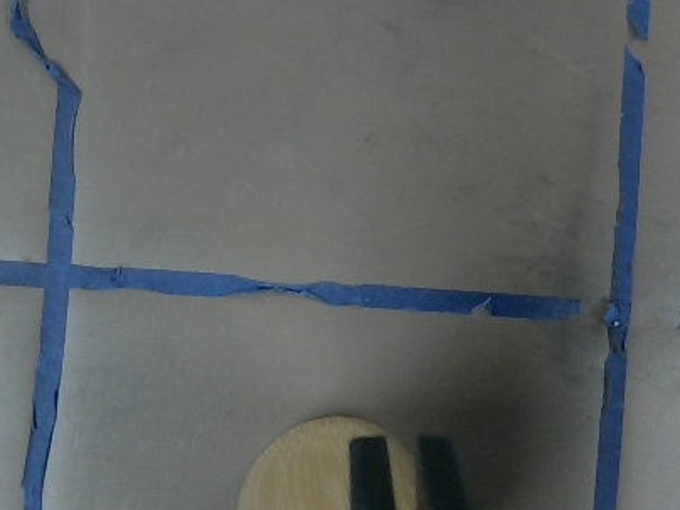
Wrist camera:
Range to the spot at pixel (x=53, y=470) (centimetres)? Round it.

Somewhere near 32 cm.

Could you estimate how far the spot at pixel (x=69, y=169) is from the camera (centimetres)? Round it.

32 cm from the camera.

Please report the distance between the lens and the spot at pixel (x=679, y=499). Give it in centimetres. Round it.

It's 34 cm away.

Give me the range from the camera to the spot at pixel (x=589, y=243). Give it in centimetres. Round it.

I'd estimate 33 cm.

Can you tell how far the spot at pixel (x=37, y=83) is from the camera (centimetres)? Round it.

Around 31 cm.

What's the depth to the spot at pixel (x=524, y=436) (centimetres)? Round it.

The camera is 33 cm from the spot at pixel (x=524, y=436).

